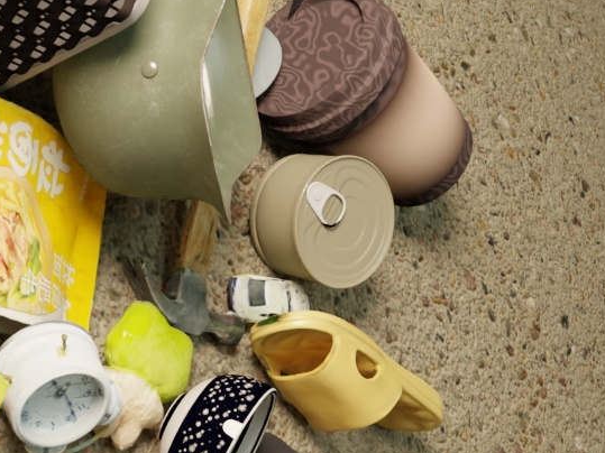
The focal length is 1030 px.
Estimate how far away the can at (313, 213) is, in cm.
100.9
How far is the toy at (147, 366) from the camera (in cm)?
83.6
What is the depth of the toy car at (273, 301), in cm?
98.6
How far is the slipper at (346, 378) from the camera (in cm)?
97.3
